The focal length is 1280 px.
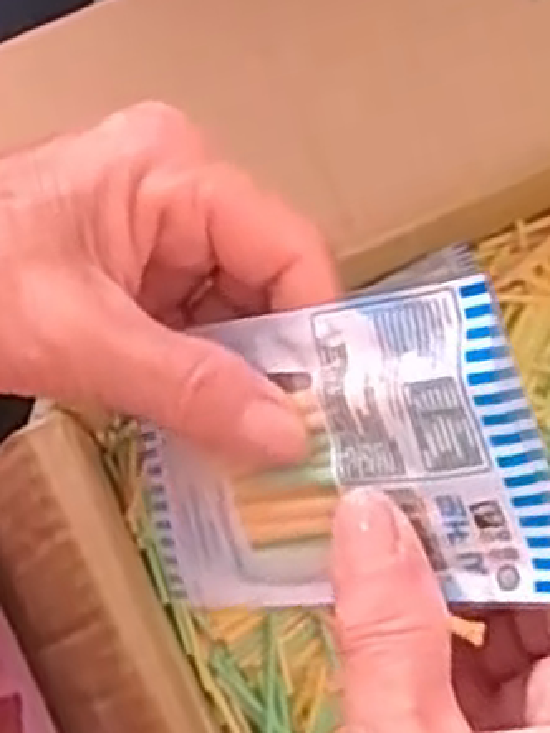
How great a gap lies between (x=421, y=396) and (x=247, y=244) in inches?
1.96

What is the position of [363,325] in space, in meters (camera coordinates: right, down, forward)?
(0.018, -0.009, 0.268)

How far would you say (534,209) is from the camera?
631mm

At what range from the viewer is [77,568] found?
1.506ft

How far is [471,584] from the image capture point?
0.269m

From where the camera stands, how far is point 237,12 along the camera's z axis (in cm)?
49.5

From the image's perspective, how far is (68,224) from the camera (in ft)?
0.879

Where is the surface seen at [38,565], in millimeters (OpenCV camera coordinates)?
(-88, 73, 483)

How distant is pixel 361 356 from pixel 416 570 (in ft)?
0.143

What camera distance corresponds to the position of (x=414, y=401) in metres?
0.259

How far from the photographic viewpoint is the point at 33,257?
0.265m

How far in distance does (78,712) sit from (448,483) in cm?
30.1

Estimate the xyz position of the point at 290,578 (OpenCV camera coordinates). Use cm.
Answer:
(0.3, 4.7, 29.6)

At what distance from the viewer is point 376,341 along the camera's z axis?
267 millimetres

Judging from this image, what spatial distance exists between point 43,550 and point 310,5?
9.14 inches

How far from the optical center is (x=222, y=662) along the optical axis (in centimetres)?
62.7
